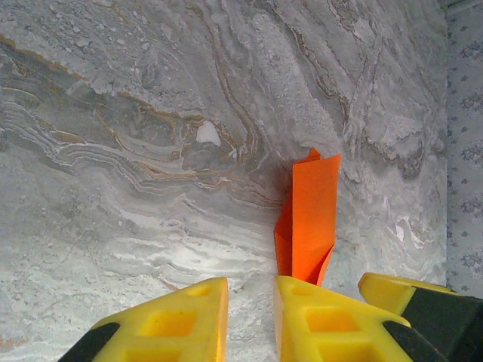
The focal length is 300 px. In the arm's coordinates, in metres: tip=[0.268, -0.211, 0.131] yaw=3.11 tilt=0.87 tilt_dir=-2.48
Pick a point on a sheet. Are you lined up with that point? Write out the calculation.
Sheet: at (313, 204)
Going straight down, the gripper lands at: (120, 247)
Error right in the image ~ 0.168 m
Error up in the image ~ 0.024 m
Image right, in the arm's axes = (cos(yaw), sin(yaw)) = (cos(3.11), sin(3.11)) = (-1.000, 0.032)
Image up, in the arm's axes = (-sin(yaw), cos(yaw)) = (-0.032, -1.000)
Move = error right * image right + error up * image up = 0.168 * (-1.000, 0.032) + 0.024 * (-0.032, -1.000) = (-0.169, -0.019) m
Target = tip + move = (0.268, -0.211) + (-0.169, -0.019) = (0.099, -0.230) m
Length of the move = sqrt((-0.169)**2 + (-0.019)**2) = 0.170 m
Lined up (within 0.02 m)? 0.170 >= 0.02, so no
